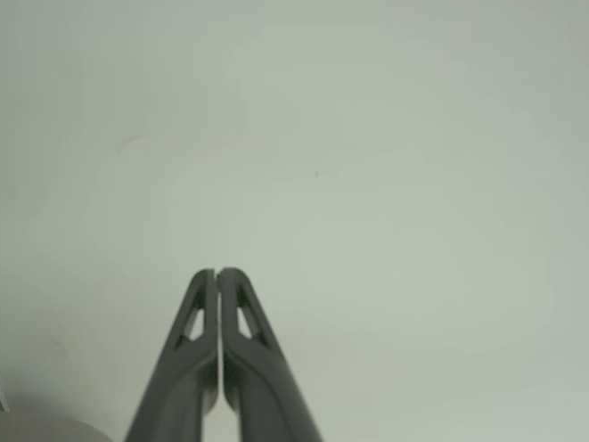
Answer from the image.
Operator: How far is it from the spot at (x=447, y=92) over to the spot at (x=281, y=21)?
Options: 0.08 metres | 0.13 metres | 0.21 metres
Robot: 0.21 metres
Operator: What's the camera depth reading for the spot at (x=432, y=130)?
Options: 0.58 metres | 0.29 metres
Robot: 0.58 metres
Operator: Guess how far the spot at (x=307, y=316) is from the lens.
Options: 0.69 metres | 0.37 metres | 1.31 metres | 2.47 metres
Robot: 0.69 metres
Operator: Which is closer to where the photo was taken from, the spot at (x=104, y=167) or the spot at (x=380, y=413)?
Options: the spot at (x=380, y=413) | the spot at (x=104, y=167)
Robot: the spot at (x=104, y=167)
Operator: Give me the range from the camera to the spot at (x=281, y=21).
Options: 4.73 metres | 1.05 metres | 2.23 metres | 0.50 metres
Robot: 0.50 metres
Operator: Less than 0.3 metres between the lens and the spot at (x=447, y=92)?
Options: Yes | No
Robot: No
Operator: If I'm looking through this camera, how far away is the spot at (x=32, y=111)?
Options: 0.76 metres | 0.49 metres
Robot: 0.49 metres
